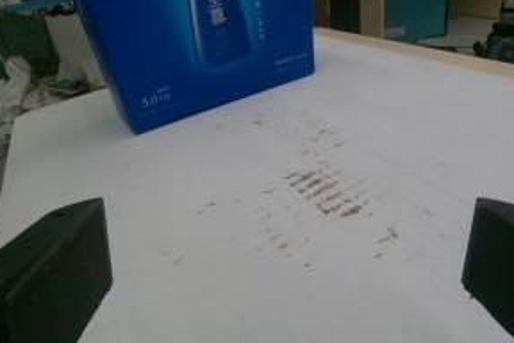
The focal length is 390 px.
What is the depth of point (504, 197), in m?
0.248
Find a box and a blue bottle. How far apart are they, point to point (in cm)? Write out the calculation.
Box: at (200, 40), depth ≈ 41.7 cm
Blue bottle: at (218, 20), depth ≈ 41.6 cm
Offset across the image ≈ 2.8 cm
Depth offset = 41.7 - 41.6 = 0.1 cm
Straight-line distance = sqrt(offset across the image^2 + depth offset^2) = sqrt(2.8^2 + 0.1^2) = 2.8 cm
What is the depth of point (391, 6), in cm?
274.1
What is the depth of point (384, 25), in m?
2.808
